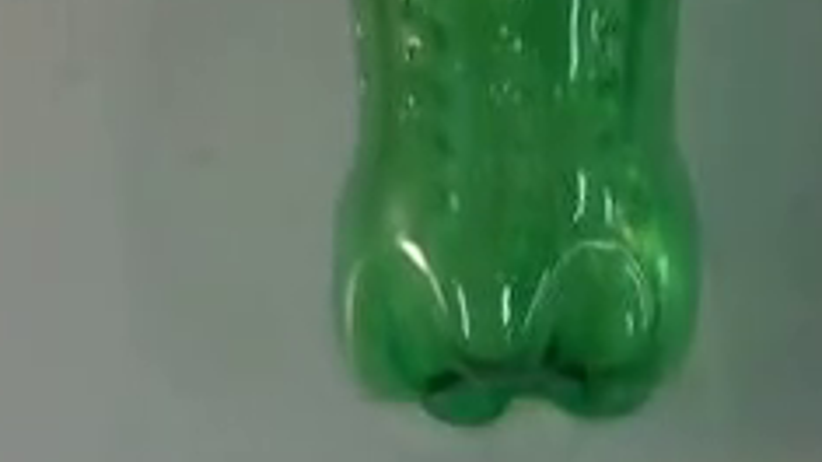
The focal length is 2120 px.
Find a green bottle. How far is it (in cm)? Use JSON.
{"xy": [515, 215], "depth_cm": 34.6}
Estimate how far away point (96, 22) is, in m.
0.412
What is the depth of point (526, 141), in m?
0.348
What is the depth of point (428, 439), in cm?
39.3
